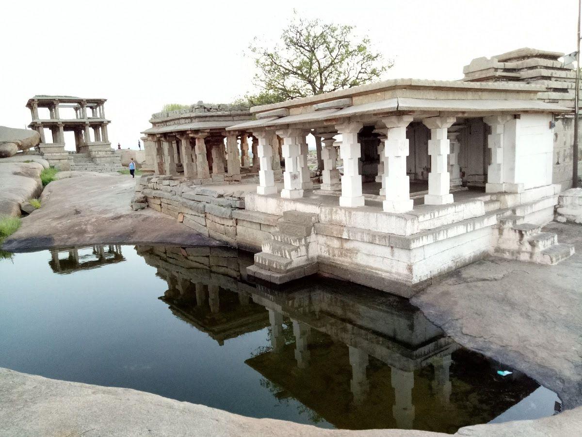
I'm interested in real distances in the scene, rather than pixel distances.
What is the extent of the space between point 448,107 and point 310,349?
4.17 m

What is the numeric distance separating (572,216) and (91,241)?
12236 millimetres

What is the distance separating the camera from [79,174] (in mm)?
22453

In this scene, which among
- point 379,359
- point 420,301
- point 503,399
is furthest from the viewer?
point 420,301

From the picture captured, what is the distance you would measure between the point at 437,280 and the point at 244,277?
3.96m

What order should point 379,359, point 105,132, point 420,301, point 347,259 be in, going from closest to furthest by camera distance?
1. point 379,359
2. point 420,301
3. point 347,259
4. point 105,132

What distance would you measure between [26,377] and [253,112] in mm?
8220

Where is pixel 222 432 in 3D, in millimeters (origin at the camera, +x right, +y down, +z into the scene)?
(-465, 1459, 2877)

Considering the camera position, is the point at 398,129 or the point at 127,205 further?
the point at 127,205

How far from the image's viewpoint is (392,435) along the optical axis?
306 cm

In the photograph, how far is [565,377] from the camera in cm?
423

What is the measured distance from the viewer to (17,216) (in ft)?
46.4

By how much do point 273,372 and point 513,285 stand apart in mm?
3713

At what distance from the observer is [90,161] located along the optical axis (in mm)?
30828

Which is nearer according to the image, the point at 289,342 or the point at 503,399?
the point at 503,399

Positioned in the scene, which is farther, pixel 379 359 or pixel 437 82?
pixel 437 82

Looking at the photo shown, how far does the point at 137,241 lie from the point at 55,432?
10.1m

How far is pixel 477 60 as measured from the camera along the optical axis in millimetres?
9469

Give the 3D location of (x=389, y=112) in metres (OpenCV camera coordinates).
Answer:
(1.48, -1.58, 6.30)

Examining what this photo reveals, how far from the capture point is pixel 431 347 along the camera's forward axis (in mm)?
5402

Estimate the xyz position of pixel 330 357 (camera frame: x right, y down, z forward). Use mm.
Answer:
(517, 1818, 5512)

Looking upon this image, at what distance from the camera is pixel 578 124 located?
1044 cm

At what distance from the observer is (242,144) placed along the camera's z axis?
17453 mm
